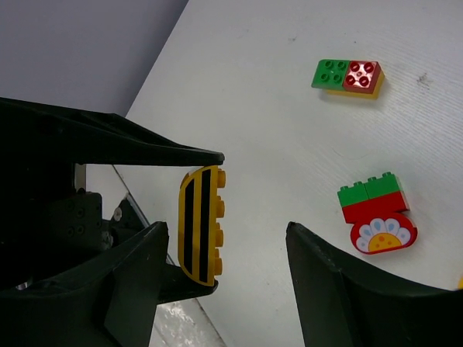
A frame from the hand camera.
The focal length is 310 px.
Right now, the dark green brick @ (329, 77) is 29.7 cm from the gripper tips.
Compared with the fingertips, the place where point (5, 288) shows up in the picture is lower.
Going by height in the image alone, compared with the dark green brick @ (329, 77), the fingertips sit lower.
